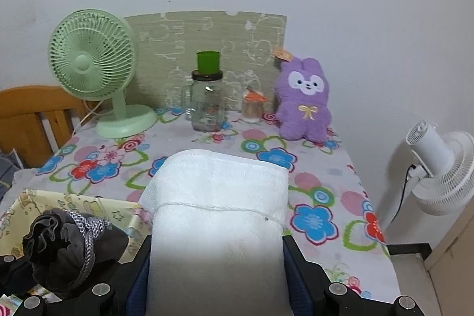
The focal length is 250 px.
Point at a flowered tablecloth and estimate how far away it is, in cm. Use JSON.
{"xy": [317, 221], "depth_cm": 36.2}
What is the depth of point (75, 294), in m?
0.09
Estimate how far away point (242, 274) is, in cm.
9.2
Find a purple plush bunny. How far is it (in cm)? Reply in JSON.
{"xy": [305, 105], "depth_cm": 51.8}
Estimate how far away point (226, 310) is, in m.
0.09
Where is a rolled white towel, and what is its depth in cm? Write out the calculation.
Pixel: (217, 225)
Edges: (151, 244), (281, 239)
Size in pixels = sqrt((281 - 151)**2 + (244 - 239)**2) = 130 px
Actual size ~ 5.6 cm
Depth = focal length * actual size / size in pixels = 250 * 5.6 / 130 = 10.8 cm
